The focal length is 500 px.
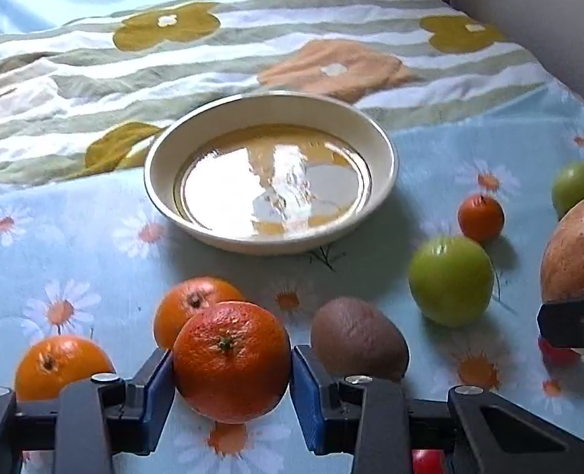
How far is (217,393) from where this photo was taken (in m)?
0.13

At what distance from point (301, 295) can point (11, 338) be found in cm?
20.7

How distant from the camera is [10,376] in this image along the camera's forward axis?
0.943 feet

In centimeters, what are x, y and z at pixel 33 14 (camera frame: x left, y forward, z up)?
(84.1, 139.8, 75.6)

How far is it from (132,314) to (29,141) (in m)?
0.67

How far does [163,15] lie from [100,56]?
0.723ft

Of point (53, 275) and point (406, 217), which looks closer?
point (53, 275)

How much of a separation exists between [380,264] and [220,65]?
749mm

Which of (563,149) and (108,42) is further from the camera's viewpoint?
(108,42)

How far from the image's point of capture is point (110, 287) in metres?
0.34

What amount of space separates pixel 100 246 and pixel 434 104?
0.66 meters

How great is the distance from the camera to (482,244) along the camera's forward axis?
36.3 centimetres

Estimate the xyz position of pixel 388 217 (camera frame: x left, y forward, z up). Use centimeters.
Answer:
(-7.5, 38.6, 1.5)

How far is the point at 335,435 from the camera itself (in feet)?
0.34

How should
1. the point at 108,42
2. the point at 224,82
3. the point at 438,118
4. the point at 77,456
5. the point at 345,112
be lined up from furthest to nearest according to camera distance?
the point at 108,42 > the point at 224,82 > the point at 438,118 > the point at 345,112 > the point at 77,456

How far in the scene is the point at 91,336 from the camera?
0.31m

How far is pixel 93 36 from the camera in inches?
42.71

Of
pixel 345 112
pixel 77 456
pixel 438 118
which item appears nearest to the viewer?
pixel 77 456

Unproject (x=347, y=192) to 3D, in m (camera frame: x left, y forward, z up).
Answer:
(-0.045, 0.397, 0.035)

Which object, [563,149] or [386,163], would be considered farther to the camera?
[563,149]

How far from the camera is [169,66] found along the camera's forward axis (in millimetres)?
978

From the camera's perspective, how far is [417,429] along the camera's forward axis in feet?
0.32

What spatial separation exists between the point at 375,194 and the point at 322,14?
0.92 metres
